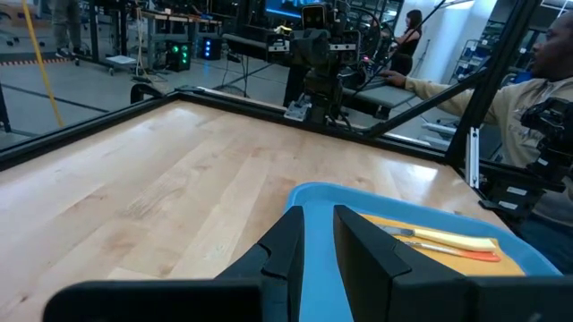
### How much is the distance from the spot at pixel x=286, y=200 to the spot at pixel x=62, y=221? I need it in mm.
271 millimetres

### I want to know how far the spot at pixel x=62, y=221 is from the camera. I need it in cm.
30.7 centimetres

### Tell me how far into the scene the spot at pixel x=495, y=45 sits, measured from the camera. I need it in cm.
66.0 centimetres

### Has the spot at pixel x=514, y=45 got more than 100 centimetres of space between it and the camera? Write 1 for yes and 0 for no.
0

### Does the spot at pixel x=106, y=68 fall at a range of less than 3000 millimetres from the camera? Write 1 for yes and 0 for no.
0

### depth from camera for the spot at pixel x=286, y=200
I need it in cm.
43.7 centimetres

